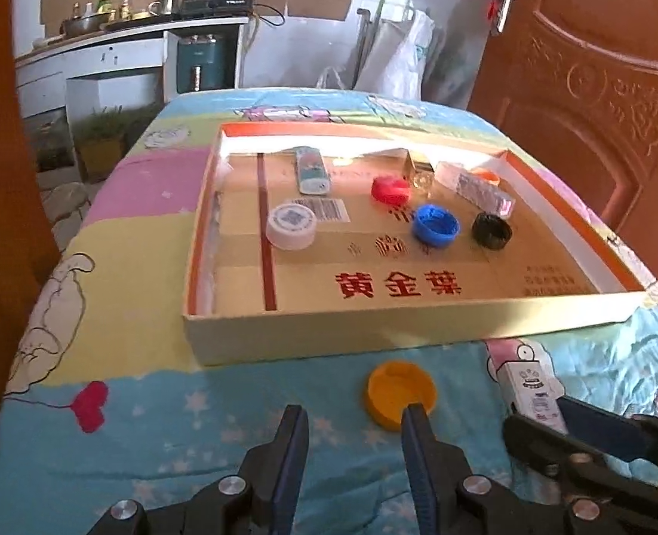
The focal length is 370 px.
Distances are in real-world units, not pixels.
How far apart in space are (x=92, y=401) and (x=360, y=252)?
169mm

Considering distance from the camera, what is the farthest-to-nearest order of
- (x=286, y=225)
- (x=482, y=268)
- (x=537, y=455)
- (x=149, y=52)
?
(x=149, y=52), (x=482, y=268), (x=286, y=225), (x=537, y=455)

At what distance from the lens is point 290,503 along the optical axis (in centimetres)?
7.6

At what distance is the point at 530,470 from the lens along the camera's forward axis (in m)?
0.127

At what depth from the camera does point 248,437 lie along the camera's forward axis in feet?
0.431

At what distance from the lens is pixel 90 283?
7.11 inches

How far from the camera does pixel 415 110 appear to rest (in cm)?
54.5

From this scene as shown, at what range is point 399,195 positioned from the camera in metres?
0.265

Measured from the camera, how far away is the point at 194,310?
0.148 m

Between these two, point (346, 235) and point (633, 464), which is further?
point (346, 235)

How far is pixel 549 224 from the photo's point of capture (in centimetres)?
29.8

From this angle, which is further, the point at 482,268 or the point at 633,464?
the point at 482,268

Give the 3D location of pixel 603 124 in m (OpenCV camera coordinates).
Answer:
(0.542, -0.320, 0.550)

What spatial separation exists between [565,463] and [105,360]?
197mm

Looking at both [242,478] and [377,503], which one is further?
[377,503]

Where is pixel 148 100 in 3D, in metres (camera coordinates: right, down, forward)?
(-0.936, -0.891, 1.602)

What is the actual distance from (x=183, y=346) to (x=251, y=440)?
5.7 centimetres

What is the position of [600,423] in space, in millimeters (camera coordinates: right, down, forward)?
(123, 66, 121)

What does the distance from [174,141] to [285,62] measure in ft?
5.757

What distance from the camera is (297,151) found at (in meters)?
0.313

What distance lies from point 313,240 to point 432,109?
48.1 cm

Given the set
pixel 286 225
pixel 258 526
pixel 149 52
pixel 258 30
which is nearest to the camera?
pixel 258 526

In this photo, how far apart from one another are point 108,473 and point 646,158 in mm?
805
